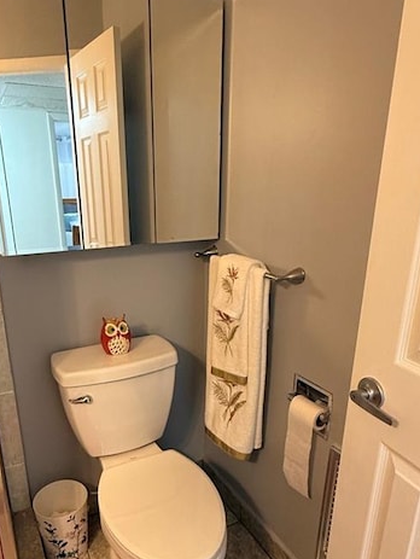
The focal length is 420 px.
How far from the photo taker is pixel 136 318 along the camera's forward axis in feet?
5.14

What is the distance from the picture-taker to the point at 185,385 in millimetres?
1741

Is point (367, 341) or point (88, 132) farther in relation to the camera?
point (88, 132)

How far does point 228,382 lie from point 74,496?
0.76 meters

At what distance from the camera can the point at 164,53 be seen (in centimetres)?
138

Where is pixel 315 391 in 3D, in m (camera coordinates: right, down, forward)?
(0.29, 0.33, 1.23)

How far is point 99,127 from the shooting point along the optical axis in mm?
1318

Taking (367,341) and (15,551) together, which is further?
(15,551)

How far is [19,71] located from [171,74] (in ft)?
1.51

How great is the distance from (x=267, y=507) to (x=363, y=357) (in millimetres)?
938

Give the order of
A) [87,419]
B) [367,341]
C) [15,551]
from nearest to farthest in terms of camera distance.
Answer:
[367,341], [15,551], [87,419]

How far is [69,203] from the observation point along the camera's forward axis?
130 cm

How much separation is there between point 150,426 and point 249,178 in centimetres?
91

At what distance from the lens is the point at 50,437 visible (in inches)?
58.8

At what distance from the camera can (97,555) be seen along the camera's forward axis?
4.83ft

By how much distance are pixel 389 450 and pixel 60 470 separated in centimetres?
123

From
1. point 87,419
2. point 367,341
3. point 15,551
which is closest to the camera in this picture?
point 367,341

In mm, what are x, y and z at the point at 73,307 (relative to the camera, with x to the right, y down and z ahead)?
(-486, 104, 1438)

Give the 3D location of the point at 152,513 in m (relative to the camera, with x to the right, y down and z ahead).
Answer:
(-0.17, 0.69, 1.17)

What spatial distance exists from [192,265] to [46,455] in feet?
3.02

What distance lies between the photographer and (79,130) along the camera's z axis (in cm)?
128

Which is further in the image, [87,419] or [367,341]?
[87,419]

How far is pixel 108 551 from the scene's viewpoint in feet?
4.91
